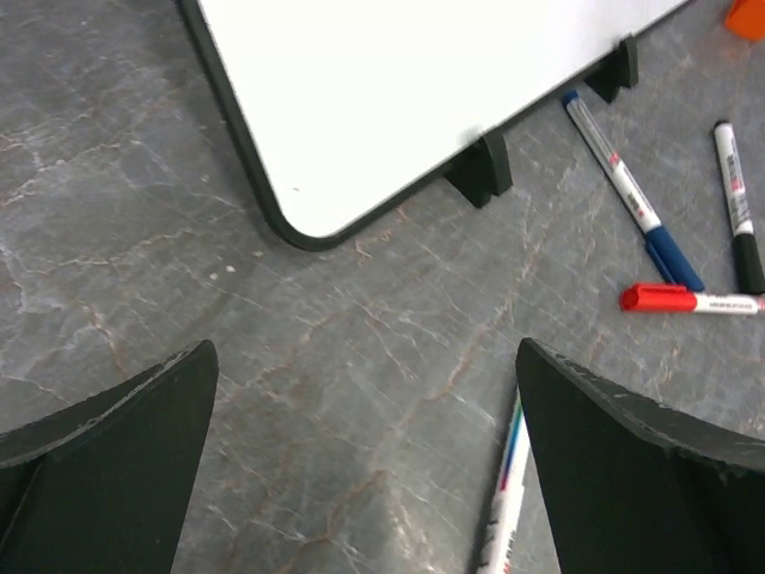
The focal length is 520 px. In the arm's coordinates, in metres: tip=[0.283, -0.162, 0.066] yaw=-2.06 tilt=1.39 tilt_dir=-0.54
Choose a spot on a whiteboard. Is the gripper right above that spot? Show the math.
Whiteboard: at (367, 86)
Going straight down, the gripper lands at: (329, 408)
Gap right in the image ≈ -0.001 m
Gap up in the image ≈ 0.108 m
Image right, in the arm's axes = (cos(yaw), sin(yaw)) = (cos(-2.06), sin(-2.06)) = (-0.470, -0.883)
Image up, in the arm's axes = (-sin(yaw), cos(yaw)) = (0.883, -0.470)
Move = gap right × image right + gap up × image up = -0.001 × (-0.470, -0.883) + 0.108 × (0.883, -0.470) = (0.096, -0.050) m
New position = tip + move = (0.283, -0.162) + (0.096, -0.050) = (0.379, -0.212) m
Length of the move = √(0.096² + (-0.050)²) = 0.108 m
Lined up (within 0.02 m)? 0.108 ≥ 0.02, so no
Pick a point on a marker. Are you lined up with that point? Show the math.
Marker: at (744, 239)
Going straight down, the gripper lands at: (329, 408)
Gap right in the image ≈ 0.245 m
Gap up in the image ≈ 0.117 m
Image right, in the arm's axes = (cos(yaw), sin(yaw)) = (cos(-2.06), sin(-2.06)) = (-0.470, -0.883)
Image up, in the arm's axes = (-sin(yaw), cos(yaw)) = (0.883, -0.470)
Move = gap right × image right + gap up × image up = 0.245 × (-0.470, -0.883) + 0.117 × (0.883, -0.470) = (-0.012, -0.271) m
New position = tip + move = (0.283, -0.162) + (-0.012, -0.271) = (0.271, -0.433) m
Length of the move = √((-0.012)² + (-0.271)²) = 0.271 m
Lined up (within 0.02 m)? 0.271 ≥ 0.02, so no
